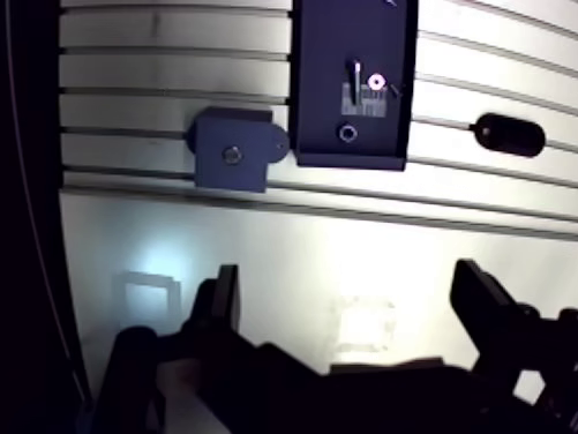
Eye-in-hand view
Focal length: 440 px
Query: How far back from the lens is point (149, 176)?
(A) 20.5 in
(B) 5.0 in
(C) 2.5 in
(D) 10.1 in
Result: A
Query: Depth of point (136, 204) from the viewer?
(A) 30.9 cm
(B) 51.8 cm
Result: B
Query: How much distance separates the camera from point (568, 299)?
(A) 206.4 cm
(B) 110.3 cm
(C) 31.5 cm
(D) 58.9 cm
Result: D
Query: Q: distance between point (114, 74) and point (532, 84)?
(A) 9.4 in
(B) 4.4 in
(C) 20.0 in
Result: C
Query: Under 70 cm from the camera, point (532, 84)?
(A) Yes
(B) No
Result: A
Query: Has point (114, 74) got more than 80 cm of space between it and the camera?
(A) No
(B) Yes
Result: A
